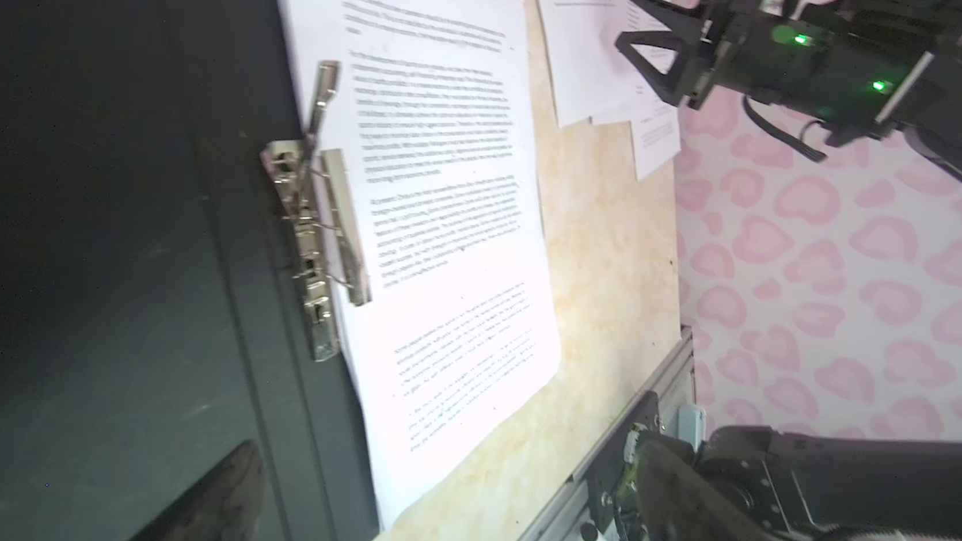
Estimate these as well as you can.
For the TCP to aim directly at the sheet at (433, 198), the required in-plane correction is 0.2 inches left and 0.0 inches up.
To line the gripper up with the bare dark cover at (59, 198), it needs to move 5.0 inches left.
The approach depth from the fingertips to the bare dark cover at (59, 198) is about 2.4 inches.
Measured in the wrist cam image, the bare dark cover at (59, 198)'s vertical distance from the end effector's aim line is 1.7 inches up.
Along where the gripper points, the separation between its tips and the sheet at (433, 198) is 6.8 inches.
